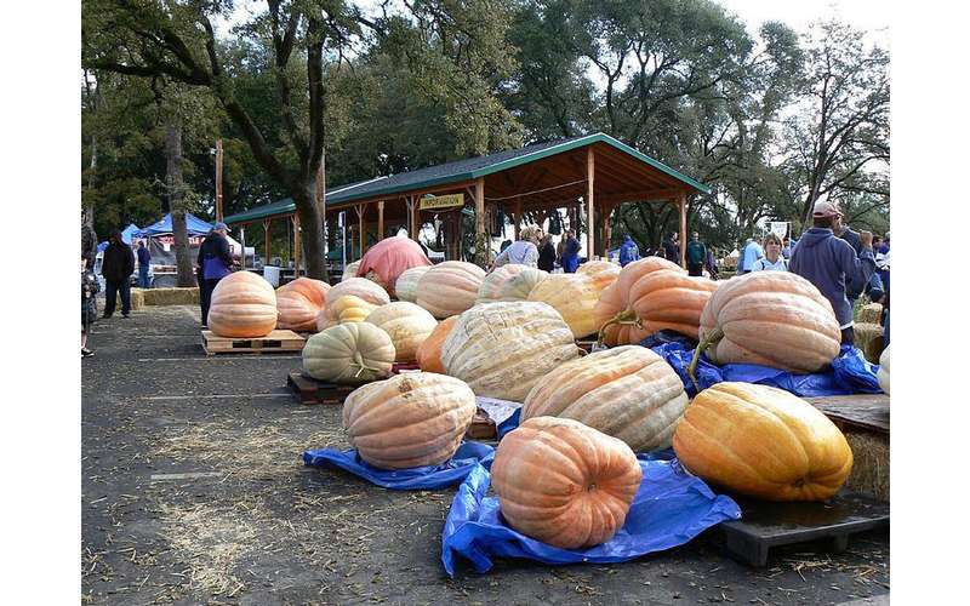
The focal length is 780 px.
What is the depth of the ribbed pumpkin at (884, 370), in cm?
384.0
